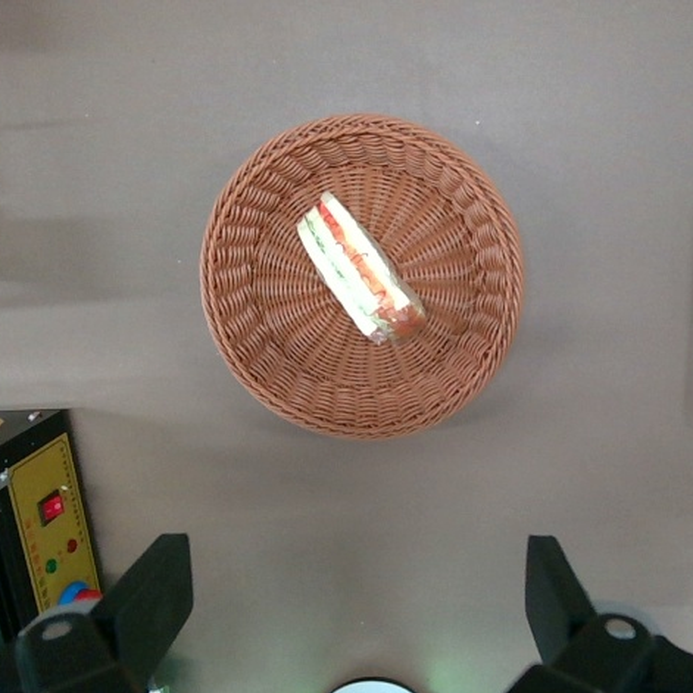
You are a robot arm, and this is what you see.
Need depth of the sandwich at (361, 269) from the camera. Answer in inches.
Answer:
~18.3 inches.
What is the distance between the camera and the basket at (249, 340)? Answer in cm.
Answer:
~55.4 centimetres.
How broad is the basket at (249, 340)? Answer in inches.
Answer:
~11.4 inches.
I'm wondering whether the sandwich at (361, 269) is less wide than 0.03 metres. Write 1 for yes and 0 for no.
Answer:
0
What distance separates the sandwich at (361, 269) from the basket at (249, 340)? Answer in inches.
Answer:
~6.1 inches.
